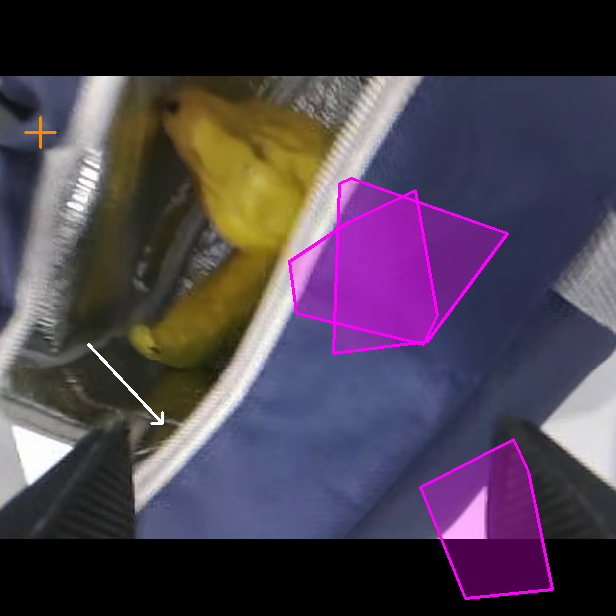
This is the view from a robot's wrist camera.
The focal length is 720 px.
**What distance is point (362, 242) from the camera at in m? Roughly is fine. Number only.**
0.14

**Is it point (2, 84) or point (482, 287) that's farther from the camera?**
point (2, 84)

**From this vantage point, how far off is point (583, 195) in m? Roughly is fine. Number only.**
0.13

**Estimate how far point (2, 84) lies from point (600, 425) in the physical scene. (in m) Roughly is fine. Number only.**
0.23

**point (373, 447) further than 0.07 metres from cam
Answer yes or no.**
yes

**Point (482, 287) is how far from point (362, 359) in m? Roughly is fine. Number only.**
0.03

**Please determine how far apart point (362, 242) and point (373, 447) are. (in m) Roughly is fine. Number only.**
0.04

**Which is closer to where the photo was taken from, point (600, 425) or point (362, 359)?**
point (362, 359)

